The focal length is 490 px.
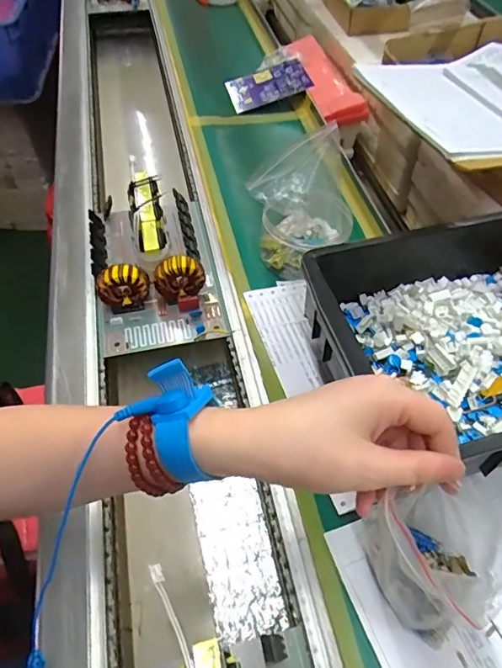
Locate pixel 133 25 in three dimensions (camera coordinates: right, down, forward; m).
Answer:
(-0.267, -0.700, 1.101)

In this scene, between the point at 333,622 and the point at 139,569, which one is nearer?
the point at 333,622

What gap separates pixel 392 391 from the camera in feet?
0.794

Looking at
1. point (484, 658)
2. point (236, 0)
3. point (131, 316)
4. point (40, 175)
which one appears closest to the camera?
point (484, 658)

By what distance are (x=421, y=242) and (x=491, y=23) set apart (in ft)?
1.531

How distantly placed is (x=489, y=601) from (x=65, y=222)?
56.3 cm

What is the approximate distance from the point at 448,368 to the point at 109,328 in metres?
0.331

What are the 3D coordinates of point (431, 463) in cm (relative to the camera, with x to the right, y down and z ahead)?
(9.2, 6.6, 24.8)

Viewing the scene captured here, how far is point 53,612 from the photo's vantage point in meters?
0.334

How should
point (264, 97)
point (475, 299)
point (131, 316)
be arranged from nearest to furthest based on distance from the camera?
point (475, 299) < point (131, 316) < point (264, 97)

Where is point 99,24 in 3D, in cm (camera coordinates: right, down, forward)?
(-33.7, -69.0, 108.2)

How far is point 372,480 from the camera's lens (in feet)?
0.782

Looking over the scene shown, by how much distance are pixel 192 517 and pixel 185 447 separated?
271mm

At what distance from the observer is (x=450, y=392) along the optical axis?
1.327 ft

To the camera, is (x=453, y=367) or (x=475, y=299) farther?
(x=475, y=299)

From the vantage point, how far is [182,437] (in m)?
0.244

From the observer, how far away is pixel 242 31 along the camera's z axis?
3.383 feet

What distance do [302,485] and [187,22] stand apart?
1112 mm

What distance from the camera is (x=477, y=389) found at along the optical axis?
15.98 inches

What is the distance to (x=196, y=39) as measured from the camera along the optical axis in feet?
3.453

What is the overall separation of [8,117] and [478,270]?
1.351m

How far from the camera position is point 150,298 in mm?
525

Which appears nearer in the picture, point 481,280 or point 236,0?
point 481,280
